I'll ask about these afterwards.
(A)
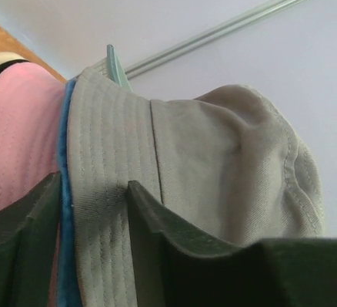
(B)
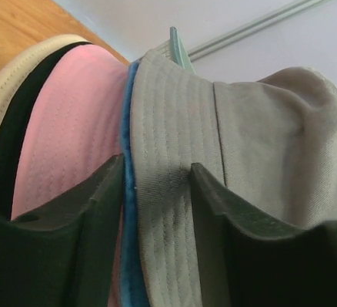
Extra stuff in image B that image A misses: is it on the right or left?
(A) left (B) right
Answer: A
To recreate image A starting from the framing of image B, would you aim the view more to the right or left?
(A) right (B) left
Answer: A
